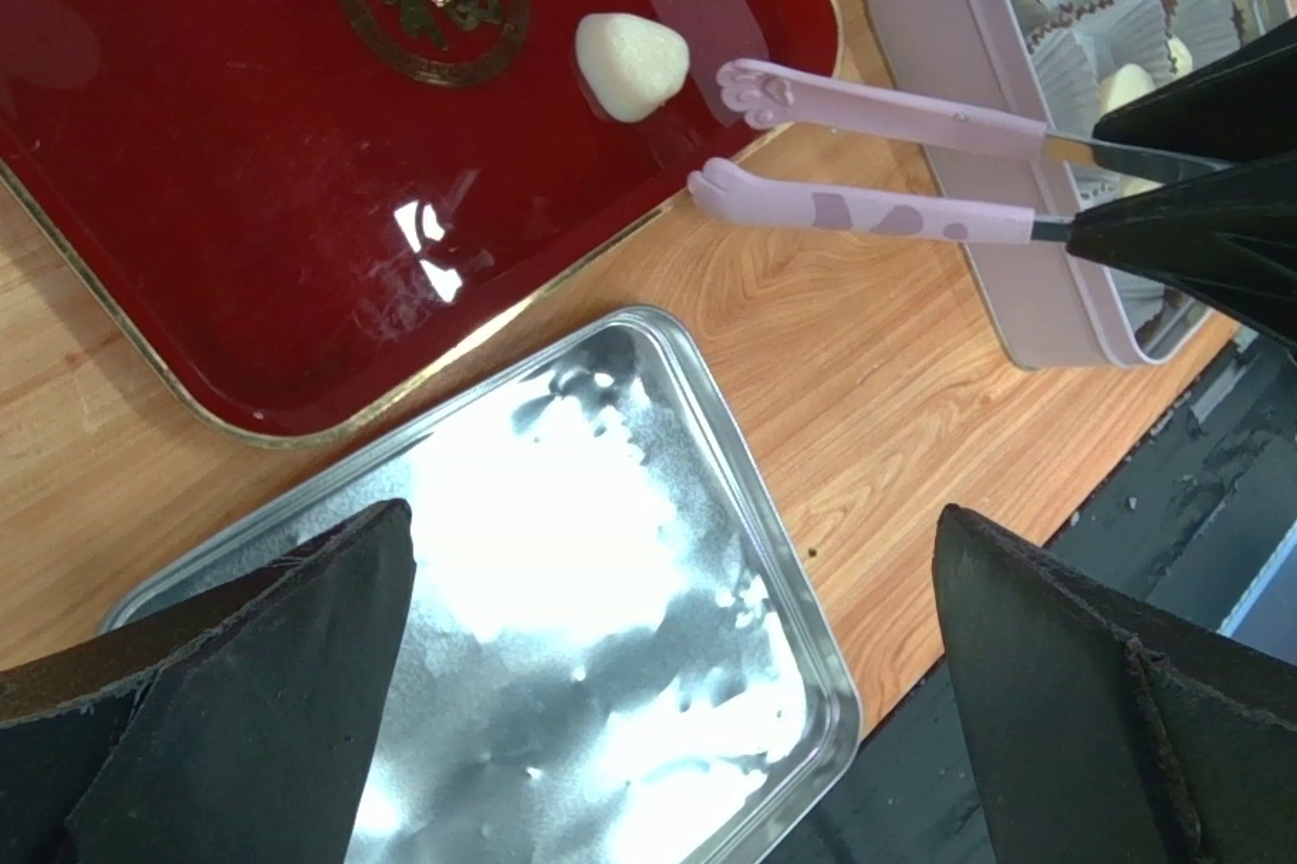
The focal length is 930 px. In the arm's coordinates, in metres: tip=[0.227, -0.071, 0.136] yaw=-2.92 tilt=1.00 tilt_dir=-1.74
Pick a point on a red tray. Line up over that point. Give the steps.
Red tray: pixel (257, 83)
Going straight down, the gripper lands at: (443, 490)
Error right in the image ~ -0.051 m
Error up in the image ~ 0.105 m
Image right, in the arm's axes = (cos(yaw), sin(yaw)) = (cos(-2.92), sin(-2.92)) = (-0.976, -0.220)
Image up, in the arm's axes = (-sin(yaw), cos(yaw)) = (0.220, -0.976)
Move = error right * image right + error up * image up = -0.051 * (-0.976, -0.220) + 0.105 * (0.220, -0.976) = (0.073, -0.091) m
New position = tip + move = (0.227, -0.071) + (0.073, -0.091) = (0.300, -0.162) m
Length of the move = sqrt(0.073**2 + (-0.091)**2) = 0.117 m
Lined up to begin with (within 0.02 m)? 0.117 >= 0.02, so no
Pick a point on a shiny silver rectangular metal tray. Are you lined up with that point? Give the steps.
Shiny silver rectangular metal tray: pixel (624, 718)
Going straight down, the gripper lands at: (443, 490)
Error right in the image ~ 0.059 m
Error up in the image ~ -0.074 m
Image right, in the arm's axes = (cos(yaw), sin(yaw)) = (cos(-2.92), sin(-2.92)) = (-0.976, -0.220)
Image up, in the arm's axes = (-sin(yaw), cos(yaw)) = (0.220, -0.976)
Move = error right * image right + error up * image up = 0.059 * (-0.976, -0.220) + (-0.074) * (0.220, -0.976) = (-0.074, 0.059) m
New position = tip + move = (0.227, -0.071) + (-0.074, 0.059) = (0.153, -0.012) m
Length of the move = sqrt((-0.074)**2 + 0.059**2) = 0.095 m
Lined up (within 0.02 m)? 0.095 >= 0.02, so no
